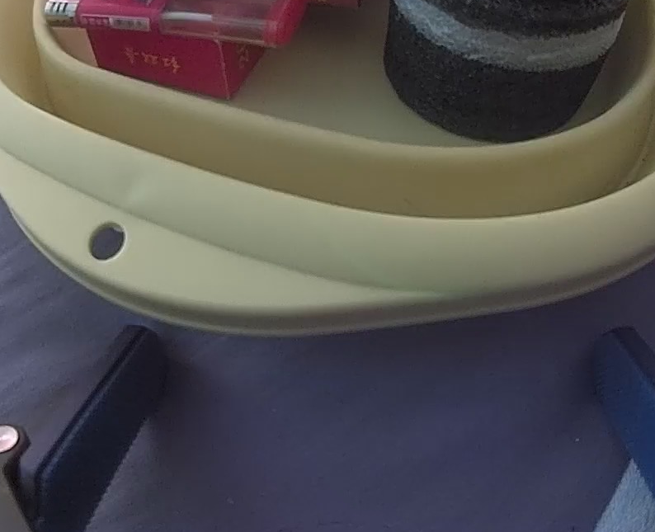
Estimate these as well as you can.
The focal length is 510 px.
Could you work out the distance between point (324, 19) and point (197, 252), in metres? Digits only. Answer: 0.110
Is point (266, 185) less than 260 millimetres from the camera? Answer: yes
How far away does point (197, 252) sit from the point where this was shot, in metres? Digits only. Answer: 0.093
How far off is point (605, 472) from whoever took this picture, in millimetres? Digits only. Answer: 99
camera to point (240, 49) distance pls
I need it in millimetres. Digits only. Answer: 139
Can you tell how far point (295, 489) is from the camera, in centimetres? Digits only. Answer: 10.5
